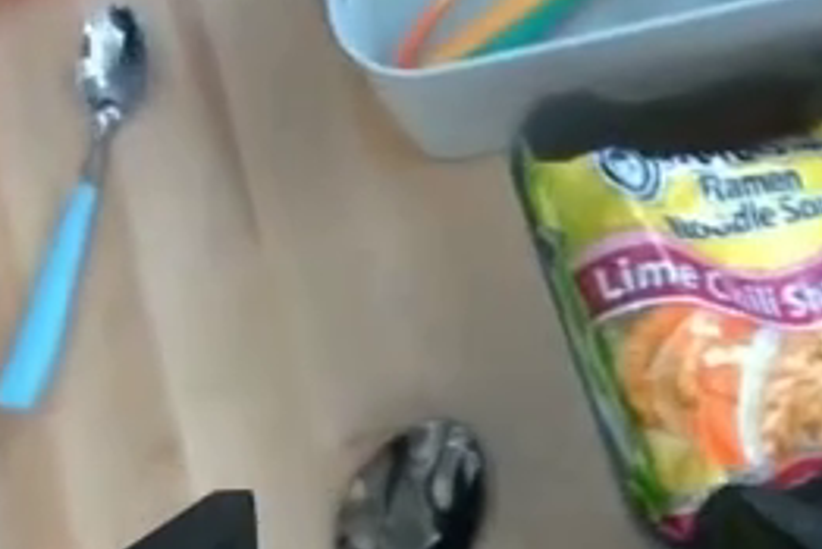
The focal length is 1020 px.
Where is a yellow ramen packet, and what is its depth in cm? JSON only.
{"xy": [763, 315], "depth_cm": 27.2}
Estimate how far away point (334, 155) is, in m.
0.372
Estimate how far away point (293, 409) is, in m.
0.356
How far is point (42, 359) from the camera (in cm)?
36.0
